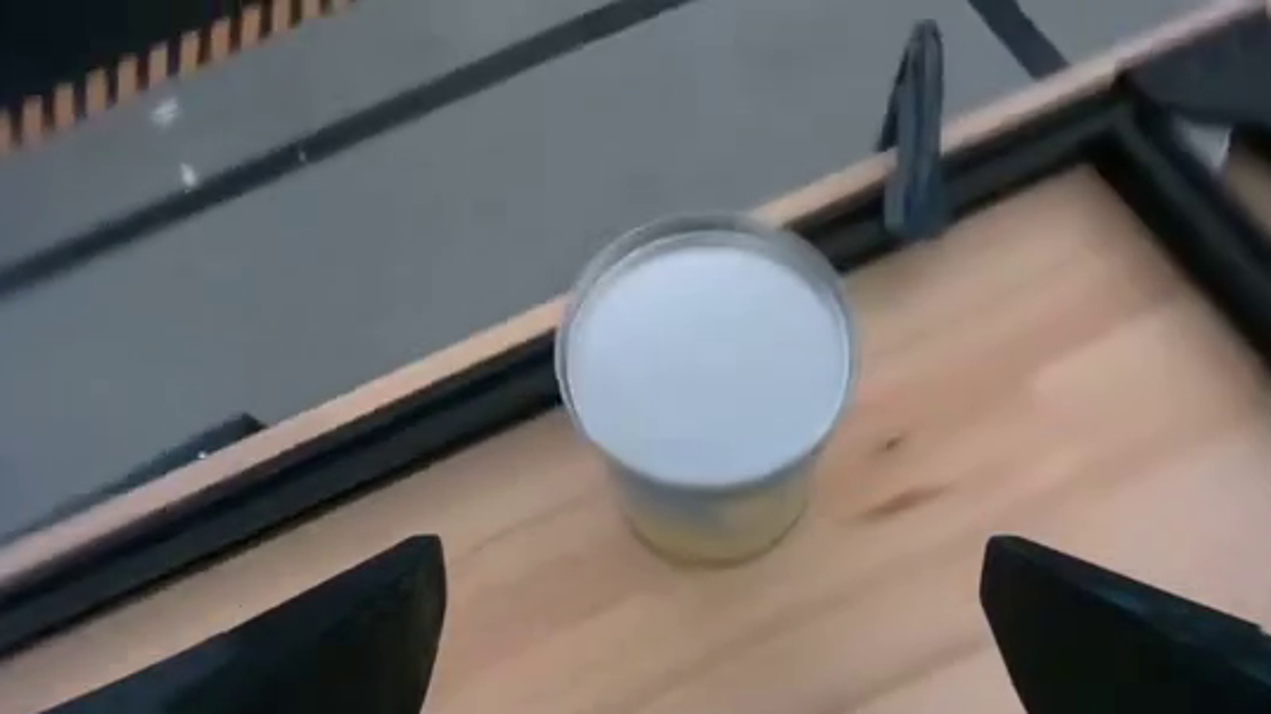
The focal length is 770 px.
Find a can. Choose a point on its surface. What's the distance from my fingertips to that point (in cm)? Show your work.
Where the fingertips would meet: at (727, 564), depth ~ 10.9 cm
Can: at (703, 342), depth ~ 17.8 cm
Forward = object depth - fingertip depth = 17.8 - 10.9 = 6.9 cm
Right of the fingertips ~ 0.1 cm
Down from the fingertips ~ -3.9 cm
Distance = sqrt(forward**2 + right**2 + down**2) = sqrt(6.9**2 + 0.1**2 + (-3.9)**2) = 7.9 cm
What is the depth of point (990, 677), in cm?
23.8
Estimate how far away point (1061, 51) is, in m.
1.360
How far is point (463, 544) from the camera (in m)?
0.265
